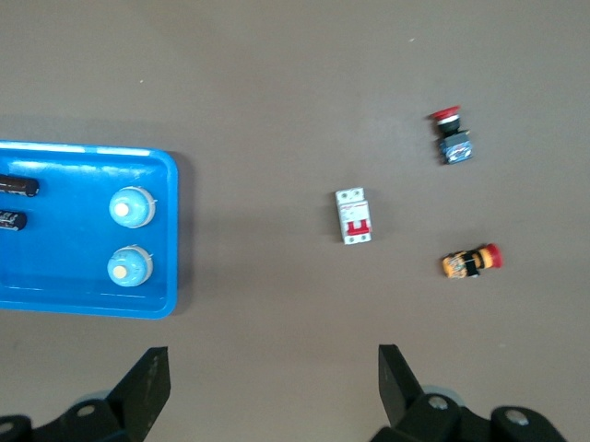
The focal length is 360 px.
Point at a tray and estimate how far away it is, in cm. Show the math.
Location: (91, 284)
Edge pixels: (83, 314), (92, 146)
Size in the image = sqrt((92 - 83)**2 + (314 - 146)**2) = 168 px
True size ~ 26.5 cm
Distance = focal length * true size / size in the image = 360 * 26.5 / 168 = 56.8 cm
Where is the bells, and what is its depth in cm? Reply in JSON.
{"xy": [130, 207], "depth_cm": 52.4}
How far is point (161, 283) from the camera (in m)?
0.578
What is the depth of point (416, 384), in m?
0.118
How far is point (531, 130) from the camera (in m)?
0.523
